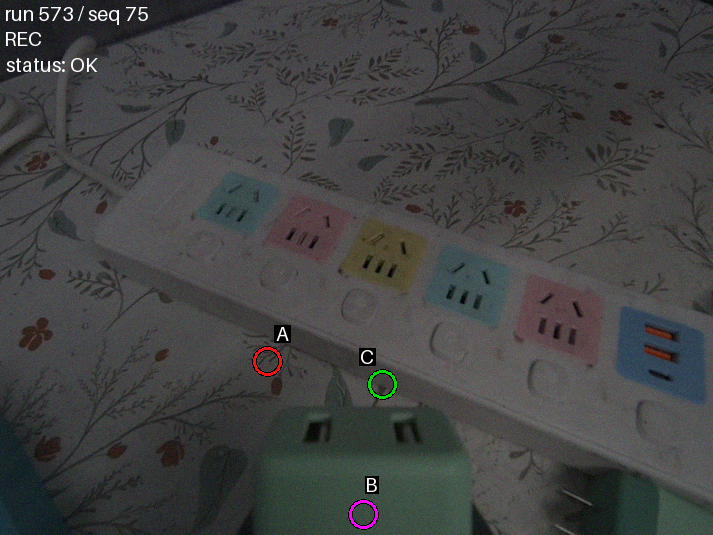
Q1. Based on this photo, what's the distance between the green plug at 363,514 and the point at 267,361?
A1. 14.0 centimetres

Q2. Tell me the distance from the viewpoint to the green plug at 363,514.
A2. 6.6 centimetres

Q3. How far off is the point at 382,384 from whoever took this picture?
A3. 18.7 centimetres

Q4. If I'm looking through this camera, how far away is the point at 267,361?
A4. 19.8 centimetres

